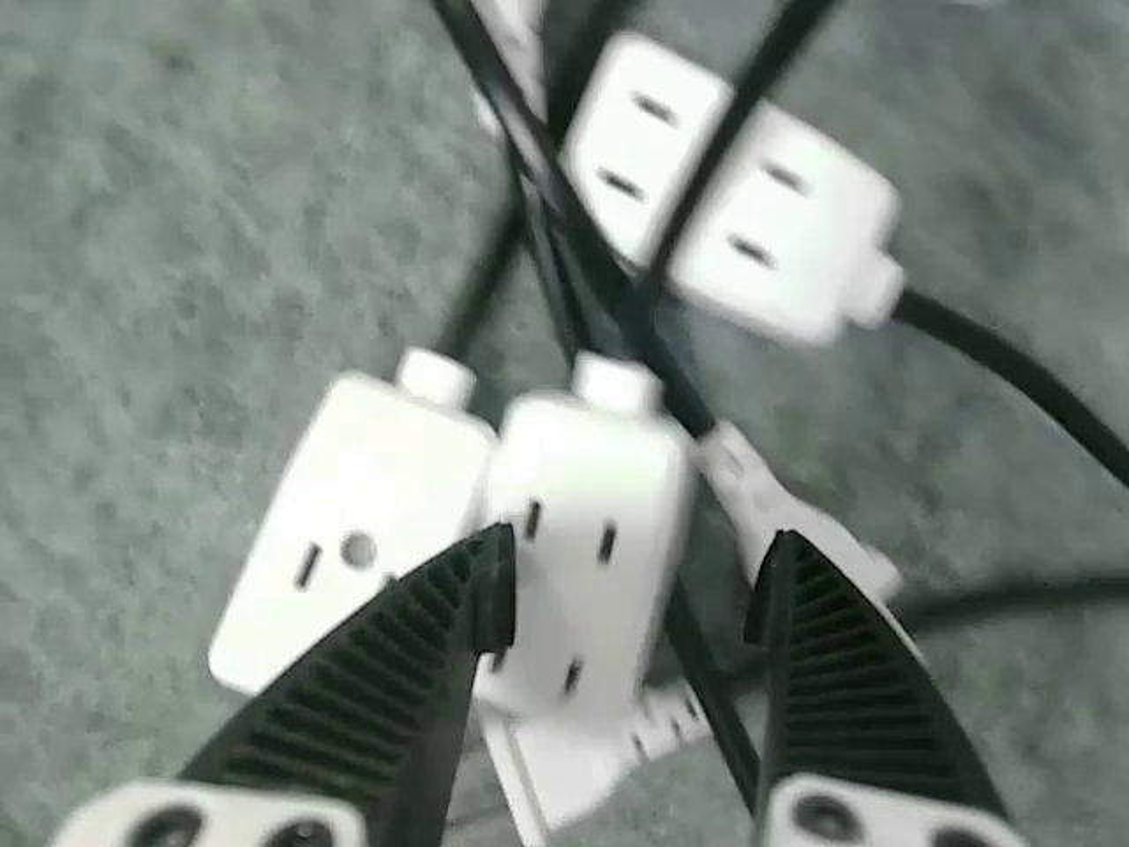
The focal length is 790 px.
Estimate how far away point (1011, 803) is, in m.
0.154
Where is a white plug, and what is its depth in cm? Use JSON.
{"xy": [378, 493], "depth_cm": 12.0}
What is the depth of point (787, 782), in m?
0.078
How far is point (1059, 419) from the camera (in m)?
0.146
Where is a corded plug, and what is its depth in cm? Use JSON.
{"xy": [590, 484], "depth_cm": 12.1}
